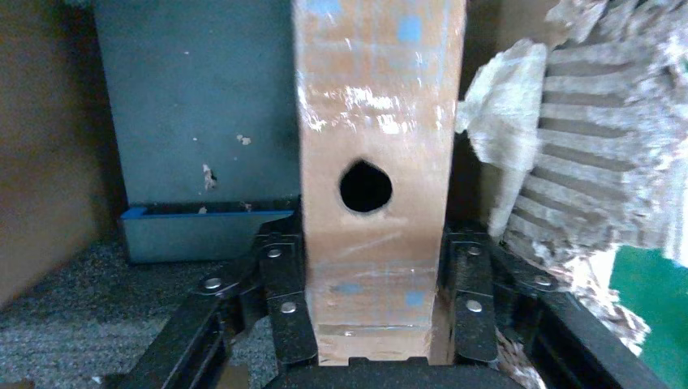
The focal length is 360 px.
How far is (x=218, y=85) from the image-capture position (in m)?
0.267

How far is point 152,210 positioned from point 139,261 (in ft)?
0.142

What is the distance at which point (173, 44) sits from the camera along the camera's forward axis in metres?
0.257

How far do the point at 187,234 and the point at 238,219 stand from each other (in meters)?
0.045

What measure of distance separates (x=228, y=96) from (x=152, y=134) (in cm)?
6.8

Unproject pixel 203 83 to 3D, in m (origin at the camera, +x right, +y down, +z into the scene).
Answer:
(-0.108, -0.087, 0.265)

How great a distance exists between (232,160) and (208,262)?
0.087 m

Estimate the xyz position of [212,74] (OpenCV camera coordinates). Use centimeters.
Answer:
(-10.0, -9.3, 26.4)

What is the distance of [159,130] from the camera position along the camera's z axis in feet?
0.902

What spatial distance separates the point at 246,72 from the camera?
0.874 ft

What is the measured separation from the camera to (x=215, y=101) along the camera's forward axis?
0.270m

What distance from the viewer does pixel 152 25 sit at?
25.5cm

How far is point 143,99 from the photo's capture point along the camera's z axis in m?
0.268

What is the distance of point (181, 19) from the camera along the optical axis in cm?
25.5

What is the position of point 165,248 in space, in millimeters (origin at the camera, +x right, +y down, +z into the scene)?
(-149, 41, 290)

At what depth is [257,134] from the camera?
0.924 feet

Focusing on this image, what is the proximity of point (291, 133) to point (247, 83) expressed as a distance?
5.0cm

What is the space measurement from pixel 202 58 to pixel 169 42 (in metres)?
0.025
